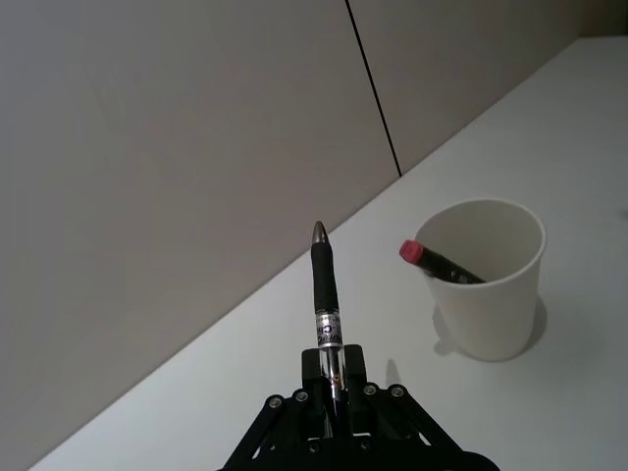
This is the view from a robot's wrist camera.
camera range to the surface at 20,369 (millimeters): 386
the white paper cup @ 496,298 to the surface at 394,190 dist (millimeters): 240
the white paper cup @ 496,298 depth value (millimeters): 251
